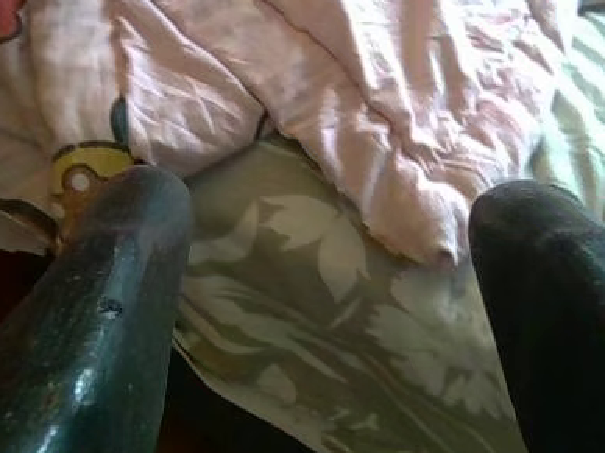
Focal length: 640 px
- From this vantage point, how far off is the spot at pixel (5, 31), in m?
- The camera is 0.384 metres from the spot at pixel (5, 31).
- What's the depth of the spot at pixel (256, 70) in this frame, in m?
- Roughly 0.388 metres.
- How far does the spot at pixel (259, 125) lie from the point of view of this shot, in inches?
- 15.3 inches.
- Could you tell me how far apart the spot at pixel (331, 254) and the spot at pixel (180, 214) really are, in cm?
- Looks like 29.9 centimetres.
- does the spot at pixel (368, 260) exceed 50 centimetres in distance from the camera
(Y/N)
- N
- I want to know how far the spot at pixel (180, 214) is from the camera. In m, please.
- Approximately 0.092 metres.
